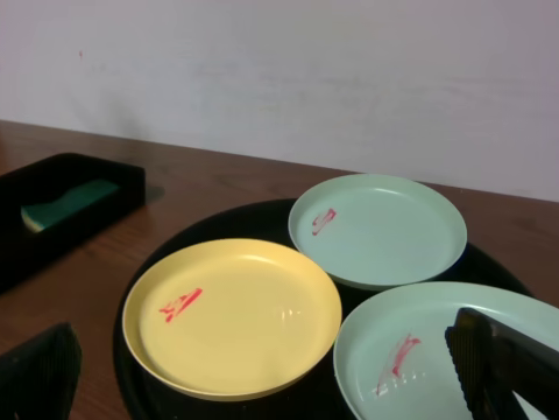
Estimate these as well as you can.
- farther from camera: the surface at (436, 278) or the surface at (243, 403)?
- The surface at (436, 278)
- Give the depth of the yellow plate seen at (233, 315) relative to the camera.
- 0.334 m
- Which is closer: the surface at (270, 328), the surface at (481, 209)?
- The surface at (270, 328)
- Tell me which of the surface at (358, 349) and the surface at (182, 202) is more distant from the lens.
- The surface at (182, 202)
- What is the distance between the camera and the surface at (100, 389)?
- 0.274 m
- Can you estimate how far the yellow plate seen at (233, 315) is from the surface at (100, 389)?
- 0.118 m
